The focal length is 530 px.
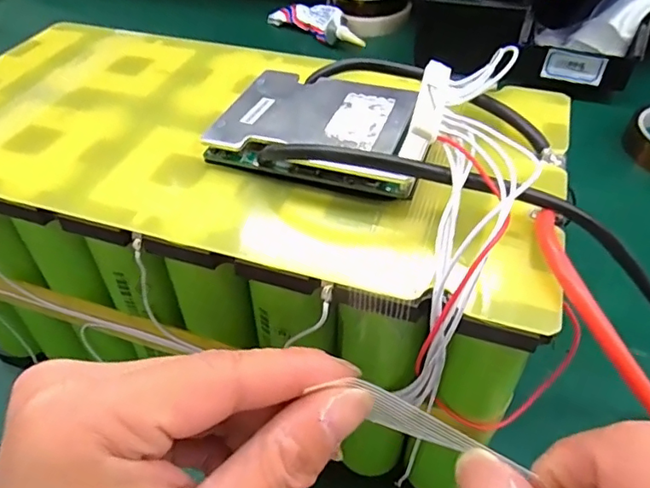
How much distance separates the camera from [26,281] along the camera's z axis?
236 mm

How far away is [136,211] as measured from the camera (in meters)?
0.187

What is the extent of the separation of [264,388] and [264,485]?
1.00 inches

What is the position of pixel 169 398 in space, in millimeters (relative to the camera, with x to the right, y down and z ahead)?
(-39, 39, 132)

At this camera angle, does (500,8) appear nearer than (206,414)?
No

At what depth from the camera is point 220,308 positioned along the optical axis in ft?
0.671

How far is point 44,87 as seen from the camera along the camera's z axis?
0.831ft

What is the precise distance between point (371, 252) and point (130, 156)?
10.7cm

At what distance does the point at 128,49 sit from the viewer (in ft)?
0.915

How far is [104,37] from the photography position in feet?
0.946

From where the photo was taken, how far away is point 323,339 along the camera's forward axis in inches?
7.90

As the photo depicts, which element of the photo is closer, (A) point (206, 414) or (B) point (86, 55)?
(A) point (206, 414)

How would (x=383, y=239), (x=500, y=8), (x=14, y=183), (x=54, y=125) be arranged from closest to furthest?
(x=383, y=239), (x=14, y=183), (x=54, y=125), (x=500, y=8)

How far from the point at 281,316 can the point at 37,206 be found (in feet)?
0.319

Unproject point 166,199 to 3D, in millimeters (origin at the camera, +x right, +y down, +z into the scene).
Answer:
(-57, -16, 192)

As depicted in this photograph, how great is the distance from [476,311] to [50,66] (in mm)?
242

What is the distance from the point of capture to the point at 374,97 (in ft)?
0.714

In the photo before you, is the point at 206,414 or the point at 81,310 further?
the point at 81,310

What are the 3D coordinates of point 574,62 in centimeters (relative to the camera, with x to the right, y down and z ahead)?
(22.5, -16.3, 48.0)

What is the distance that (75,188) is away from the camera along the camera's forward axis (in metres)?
0.197

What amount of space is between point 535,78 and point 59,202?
450 millimetres

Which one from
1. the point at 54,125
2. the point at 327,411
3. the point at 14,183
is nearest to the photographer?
the point at 327,411

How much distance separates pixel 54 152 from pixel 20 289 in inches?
2.72
